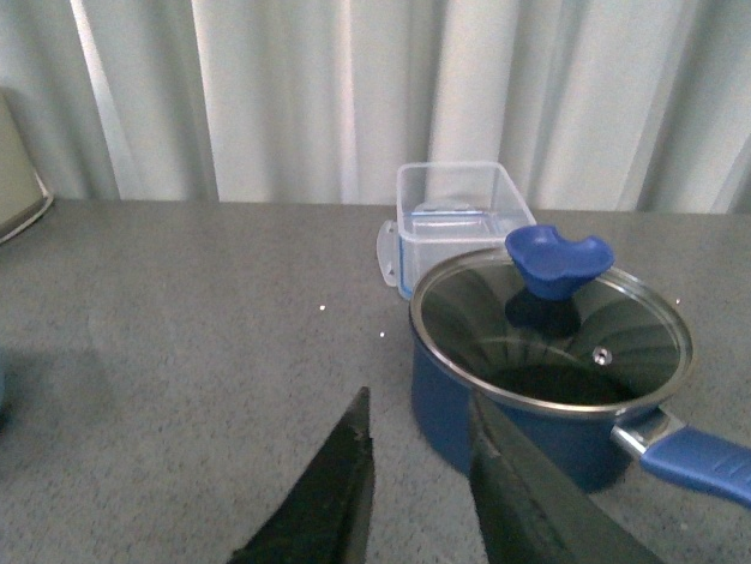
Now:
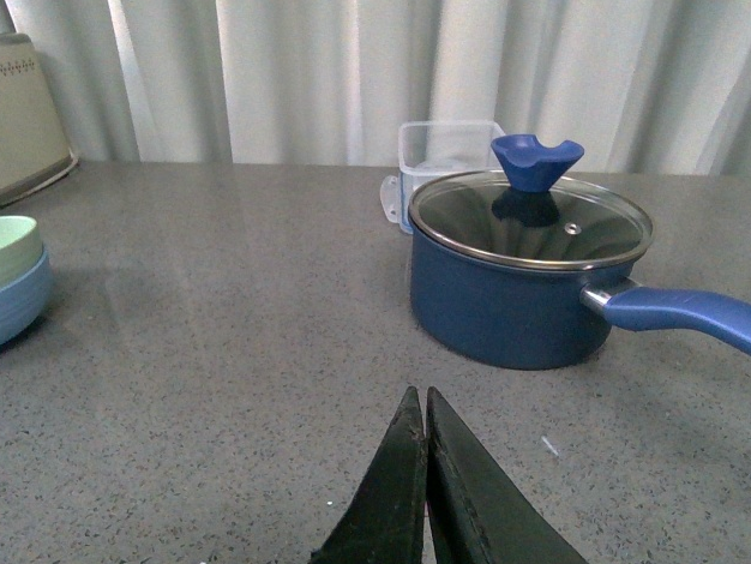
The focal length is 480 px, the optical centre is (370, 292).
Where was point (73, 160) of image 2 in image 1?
[48, 200]
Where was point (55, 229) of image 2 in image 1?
[21, 295]
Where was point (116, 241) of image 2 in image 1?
[88, 311]
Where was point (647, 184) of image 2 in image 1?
[662, 227]
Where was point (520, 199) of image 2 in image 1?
[538, 306]
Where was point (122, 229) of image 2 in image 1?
[96, 294]
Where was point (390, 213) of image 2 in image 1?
[388, 273]
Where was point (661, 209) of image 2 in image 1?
[680, 260]
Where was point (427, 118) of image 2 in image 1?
[427, 155]
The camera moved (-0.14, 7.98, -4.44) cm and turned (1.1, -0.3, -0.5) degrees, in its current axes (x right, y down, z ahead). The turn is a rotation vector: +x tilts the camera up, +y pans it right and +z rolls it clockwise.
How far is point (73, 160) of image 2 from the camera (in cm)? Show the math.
Match in image 1: (48, 200)
Lens distortion: small
With the camera's turn undone = (48, 200) rotated by (-1.1, 0.3, 0.5) degrees = (54, 207)
Shift in y = 207 - 160 = 47 px
Pixels from centre = 207 - 292 = -85 px
Depth = (focal length * move down - pixels from centre * move ahead) / shift = (480 * 7.98 - (-85) * (-4.44)) / 47 = (3830.4 - 377.4) / 47 = 3453 / 47 = 73.5 cm
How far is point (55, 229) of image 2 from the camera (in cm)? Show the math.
Match in image 1: (21, 295)
Lens distortion: small
With the camera's turn undone = (21, 295) rotated by (-1.1, 0.3, 0.5) degrees = (25, 301)
Shift in y = 301 - 229 = 72 px
Pixels from centre = 301 - 292 = 9 px
Depth = (focal length * move down - pixels from centre * move ahead) / shift = (480 * 7.98 - 9 * (-4.44)) / 72 = (3830.4 - (-39.96)) / 72 = 3870.36 / 72 = 53.8 cm
